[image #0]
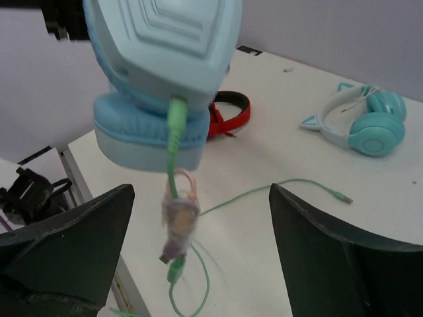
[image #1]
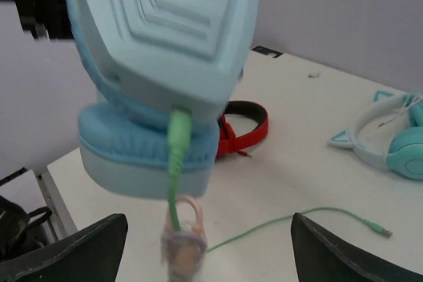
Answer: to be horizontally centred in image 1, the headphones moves left.
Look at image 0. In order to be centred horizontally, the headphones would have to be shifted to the left.
